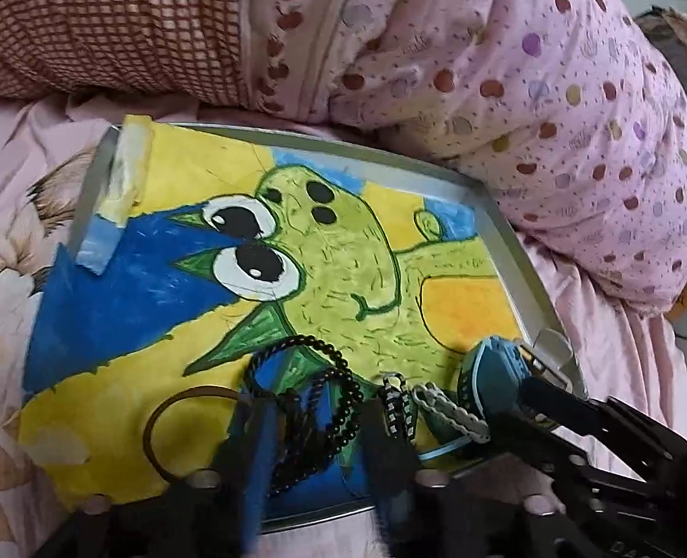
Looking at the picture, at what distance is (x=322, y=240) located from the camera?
258mm

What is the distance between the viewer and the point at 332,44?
8.86 inches

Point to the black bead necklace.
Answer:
(317, 396)

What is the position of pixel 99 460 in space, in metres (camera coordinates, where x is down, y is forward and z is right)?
(0.073, 0.111, -0.100)

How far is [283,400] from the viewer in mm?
175

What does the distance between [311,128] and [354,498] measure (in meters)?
0.308

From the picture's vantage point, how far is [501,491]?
0.640 ft

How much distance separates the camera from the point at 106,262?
0.160 meters

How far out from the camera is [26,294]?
14.3 cm

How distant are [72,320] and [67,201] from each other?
0.111m

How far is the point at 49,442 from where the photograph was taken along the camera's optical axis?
0.086 meters

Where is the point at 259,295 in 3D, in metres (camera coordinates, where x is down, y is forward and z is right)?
(0.009, 0.211, -0.049)

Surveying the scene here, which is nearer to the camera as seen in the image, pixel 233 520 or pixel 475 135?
pixel 233 520

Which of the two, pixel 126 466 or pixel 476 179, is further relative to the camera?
pixel 476 179

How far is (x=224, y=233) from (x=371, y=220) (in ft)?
0.394

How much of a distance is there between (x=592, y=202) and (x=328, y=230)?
0.283m

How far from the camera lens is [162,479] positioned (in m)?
0.127

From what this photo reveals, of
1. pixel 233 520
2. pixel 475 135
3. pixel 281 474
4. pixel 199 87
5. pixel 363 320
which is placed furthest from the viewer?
pixel 475 135
